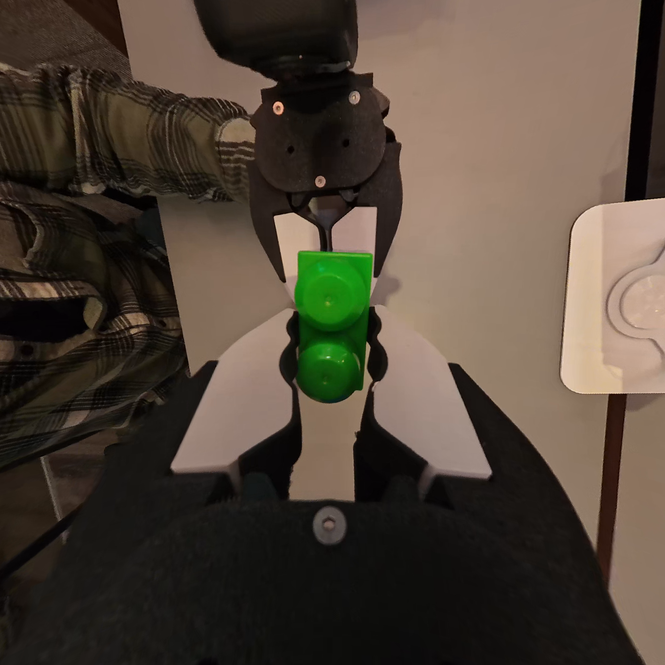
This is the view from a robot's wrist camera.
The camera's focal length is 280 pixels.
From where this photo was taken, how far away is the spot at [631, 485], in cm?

37.3 cm.

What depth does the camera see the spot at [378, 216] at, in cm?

16.1 cm.

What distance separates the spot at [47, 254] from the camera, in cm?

31.0 cm.

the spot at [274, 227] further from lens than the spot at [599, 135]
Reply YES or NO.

NO.

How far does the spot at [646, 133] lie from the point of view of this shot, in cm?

30.3 cm.

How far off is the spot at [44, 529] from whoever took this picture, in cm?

161.2 cm.

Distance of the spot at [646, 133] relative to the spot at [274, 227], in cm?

42.7 cm.

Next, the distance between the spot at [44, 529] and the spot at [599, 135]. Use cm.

271.6 cm.

